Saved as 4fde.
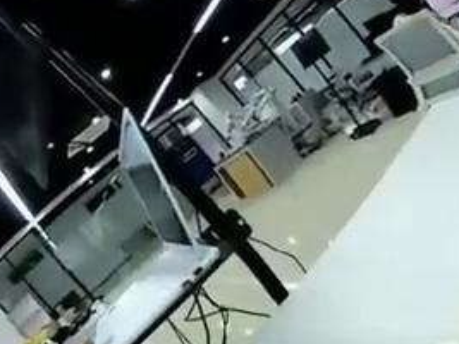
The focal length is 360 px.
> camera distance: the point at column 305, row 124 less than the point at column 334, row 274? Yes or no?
No
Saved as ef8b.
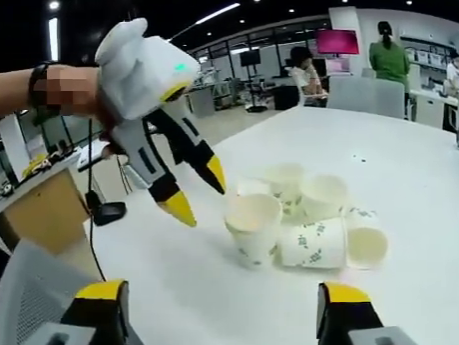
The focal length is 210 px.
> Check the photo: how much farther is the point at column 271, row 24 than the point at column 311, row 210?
13.4 ft
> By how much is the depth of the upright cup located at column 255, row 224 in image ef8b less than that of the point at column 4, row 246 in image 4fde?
13.8 ft
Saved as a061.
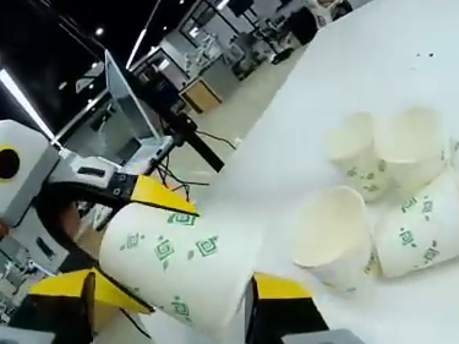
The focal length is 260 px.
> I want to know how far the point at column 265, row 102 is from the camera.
10.5 ft
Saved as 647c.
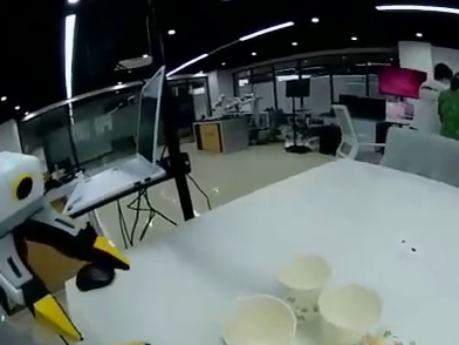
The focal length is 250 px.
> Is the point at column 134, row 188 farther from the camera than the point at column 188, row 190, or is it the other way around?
The point at column 188, row 190
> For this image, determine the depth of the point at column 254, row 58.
18.9 ft
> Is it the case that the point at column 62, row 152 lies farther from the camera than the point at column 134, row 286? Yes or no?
Yes
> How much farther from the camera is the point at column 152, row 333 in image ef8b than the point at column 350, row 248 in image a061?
0.1 ft
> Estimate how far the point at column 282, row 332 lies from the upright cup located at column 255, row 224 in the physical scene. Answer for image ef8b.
0.5 ft
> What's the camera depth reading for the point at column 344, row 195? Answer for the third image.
0.7 ft
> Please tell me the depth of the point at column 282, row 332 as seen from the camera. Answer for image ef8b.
0.6 ft
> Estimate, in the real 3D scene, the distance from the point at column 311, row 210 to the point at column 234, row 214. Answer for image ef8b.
0.4 ft
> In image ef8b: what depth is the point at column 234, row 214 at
0.9 ft
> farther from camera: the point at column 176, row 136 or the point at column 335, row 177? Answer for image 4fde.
The point at column 176, row 136
